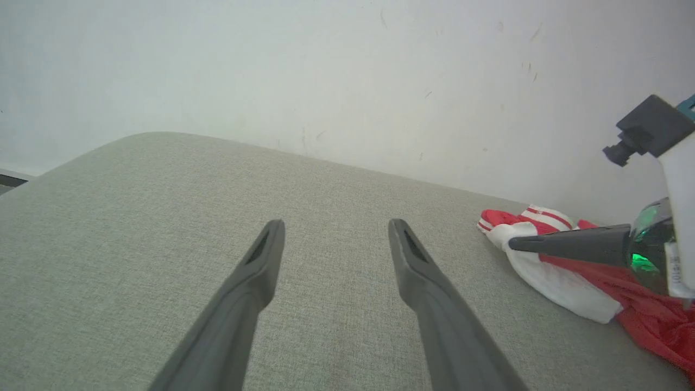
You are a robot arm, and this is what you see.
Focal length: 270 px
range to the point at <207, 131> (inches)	24
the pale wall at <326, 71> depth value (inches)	20
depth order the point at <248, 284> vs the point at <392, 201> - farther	point at <392, 201>
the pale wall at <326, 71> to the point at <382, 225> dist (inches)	14
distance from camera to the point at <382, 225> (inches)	12
